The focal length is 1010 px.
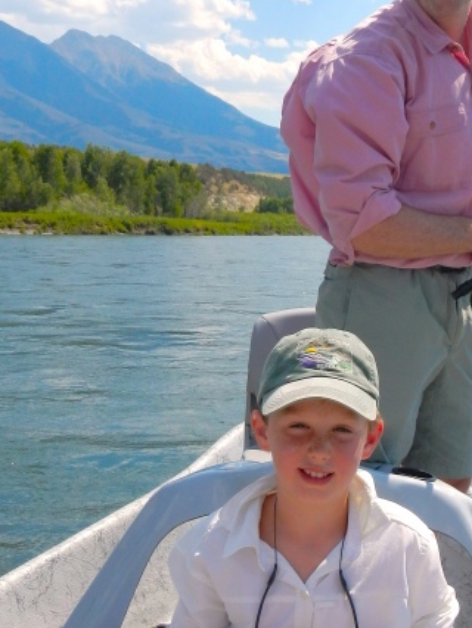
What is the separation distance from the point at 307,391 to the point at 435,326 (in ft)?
3.36

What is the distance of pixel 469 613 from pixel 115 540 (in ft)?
4.53

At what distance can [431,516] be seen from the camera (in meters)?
2.45

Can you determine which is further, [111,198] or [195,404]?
[111,198]

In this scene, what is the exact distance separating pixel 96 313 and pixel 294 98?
59.1 feet

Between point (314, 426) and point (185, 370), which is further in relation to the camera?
point (185, 370)

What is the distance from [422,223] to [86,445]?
8108 mm

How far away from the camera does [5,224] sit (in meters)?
61.3

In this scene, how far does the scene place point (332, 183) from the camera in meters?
2.55

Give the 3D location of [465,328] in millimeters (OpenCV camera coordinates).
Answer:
(649, 39, 2818)

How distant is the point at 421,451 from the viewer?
2.95 metres

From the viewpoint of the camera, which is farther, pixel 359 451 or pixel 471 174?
pixel 471 174

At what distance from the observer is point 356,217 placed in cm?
254

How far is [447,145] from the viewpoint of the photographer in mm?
2644

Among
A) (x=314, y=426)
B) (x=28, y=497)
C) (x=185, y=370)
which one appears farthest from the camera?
(x=185, y=370)

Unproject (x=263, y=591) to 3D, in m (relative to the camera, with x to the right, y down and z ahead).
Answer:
(0.05, 0.51, 1.83)

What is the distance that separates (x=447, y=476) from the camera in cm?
295

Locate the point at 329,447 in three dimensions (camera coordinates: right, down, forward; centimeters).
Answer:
(17, 24, 179)

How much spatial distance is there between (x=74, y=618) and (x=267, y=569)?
0.86 meters

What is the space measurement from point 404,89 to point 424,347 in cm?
67

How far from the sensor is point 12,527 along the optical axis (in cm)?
777

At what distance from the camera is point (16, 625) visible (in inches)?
126

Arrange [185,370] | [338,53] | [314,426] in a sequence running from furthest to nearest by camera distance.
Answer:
[185,370] > [338,53] > [314,426]
